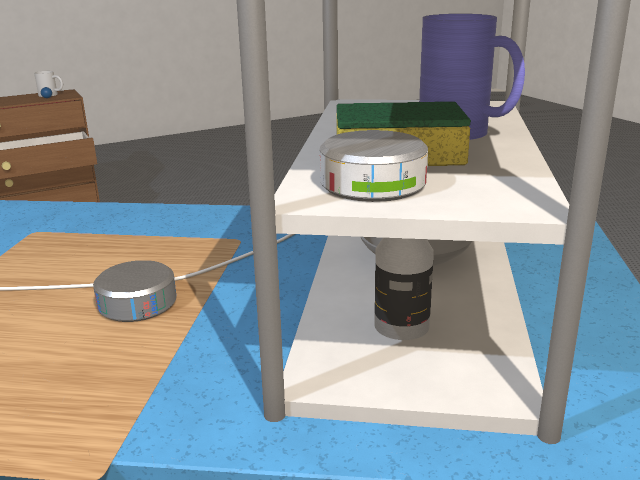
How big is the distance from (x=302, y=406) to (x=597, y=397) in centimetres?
25.3

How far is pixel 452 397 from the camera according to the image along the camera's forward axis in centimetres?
55.1

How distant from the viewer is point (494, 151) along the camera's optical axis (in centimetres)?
61.6

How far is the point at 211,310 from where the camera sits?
721mm

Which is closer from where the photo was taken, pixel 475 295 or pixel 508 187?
pixel 508 187

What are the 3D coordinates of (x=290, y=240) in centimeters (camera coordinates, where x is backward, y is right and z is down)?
(-88.7, -3.9, 0.1)

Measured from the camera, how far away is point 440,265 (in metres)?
0.776

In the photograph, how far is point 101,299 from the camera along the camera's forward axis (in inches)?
27.40

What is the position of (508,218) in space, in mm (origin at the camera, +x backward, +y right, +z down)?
(-467, 132, -15)

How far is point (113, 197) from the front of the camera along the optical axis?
9.807 feet

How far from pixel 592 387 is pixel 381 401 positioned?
0.628 feet

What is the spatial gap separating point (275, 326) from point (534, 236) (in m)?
0.203

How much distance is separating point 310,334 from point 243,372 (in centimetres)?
7.5

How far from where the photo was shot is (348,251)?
81.6 cm

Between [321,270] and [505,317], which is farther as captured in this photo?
[321,270]

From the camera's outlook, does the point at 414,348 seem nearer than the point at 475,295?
Yes

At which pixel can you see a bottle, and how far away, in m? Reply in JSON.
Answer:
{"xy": [403, 287], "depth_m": 0.609}

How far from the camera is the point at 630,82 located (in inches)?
157.26
